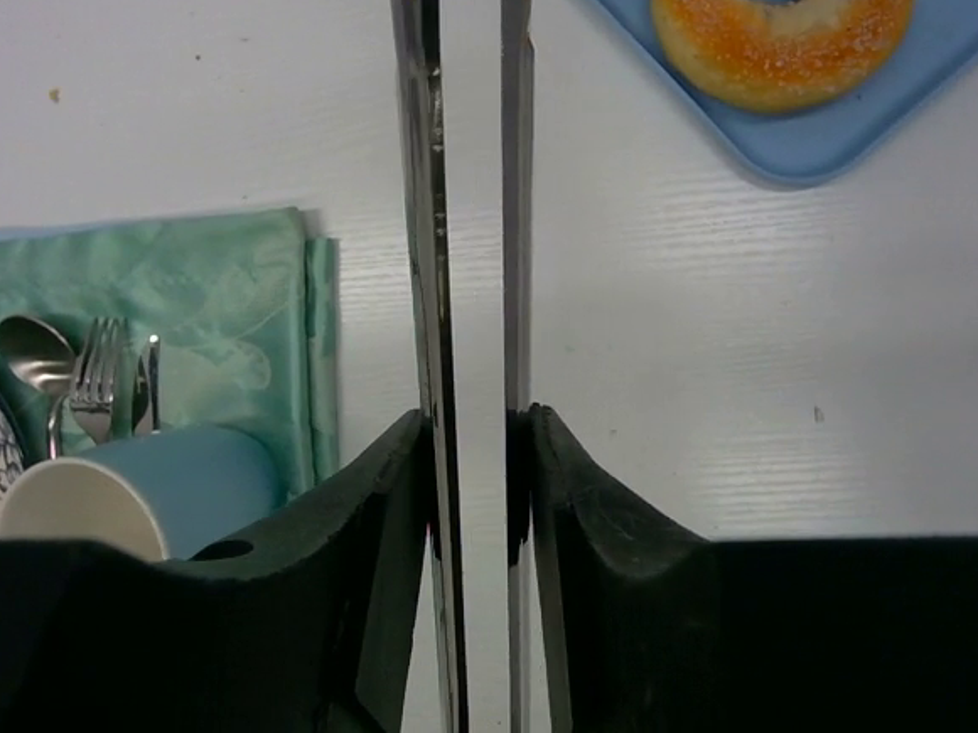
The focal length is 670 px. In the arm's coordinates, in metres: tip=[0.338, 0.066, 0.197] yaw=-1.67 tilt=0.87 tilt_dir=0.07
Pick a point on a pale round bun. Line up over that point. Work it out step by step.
Pale round bun: at (764, 58)
Where the gripper would land: (566, 366)
Gap right in the picture ≈ 0.082 m
Gap up in the picture ≈ 0.122 m
Picture right, in the arm's axes = (cos(yaw), sin(yaw)) = (cos(-1.67), sin(-1.67)) = (-0.099, -0.995)
Picture up, in the arm's axes = (-sin(yaw), cos(yaw)) = (0.995, -0.099)
Move = gap right × picture right + gap up × picture up = 0.082 × (-0.099, -0.995) + 0.122 × (0.995, -0.099) = (0.113, -0.094) m
Goal = tip + move = (0.338, 0.066) + (0.113, -0.094) = (0.451, -0.028) m
Distance to move = √(0.113² + (-0.094)²) = 0.147 m
Lined up before moving (within 0.02 m)? 0.147 ≥ 0.02, so no
